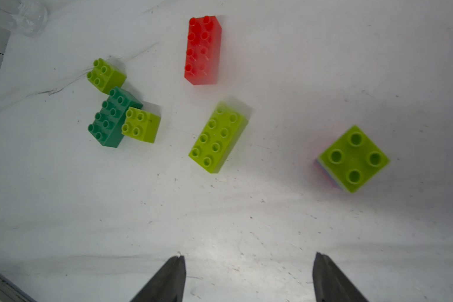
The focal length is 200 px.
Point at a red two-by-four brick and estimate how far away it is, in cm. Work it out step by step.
Location: (203, 49)
Opposite edges: (186, 48), (219, 51)
Size in the image = sqrt((219 - 186)**2 + (51 - 48)**2) = 33 px
Real size ~ 3.5 cm
Distance = focal length * real size / size in the image = 200 * 3.5 / 33 = 21.2 cm
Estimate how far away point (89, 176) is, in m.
0.263
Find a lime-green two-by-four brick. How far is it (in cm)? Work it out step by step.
Location: (217, 136)
Opposite edges: (201, 166), (235, 109)
Size in the image = sqrt((235 - 201)**2 + (166 - 109)**2) = 66 px
Real size ~ 6.3 cm
Distance = focal length * real size / size in the image = 200 * 6.3 / 66 = 19.1 cm
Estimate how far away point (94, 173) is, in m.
0.261
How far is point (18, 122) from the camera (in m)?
0.308
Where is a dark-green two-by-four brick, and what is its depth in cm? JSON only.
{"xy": [112, 118], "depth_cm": 23.8}
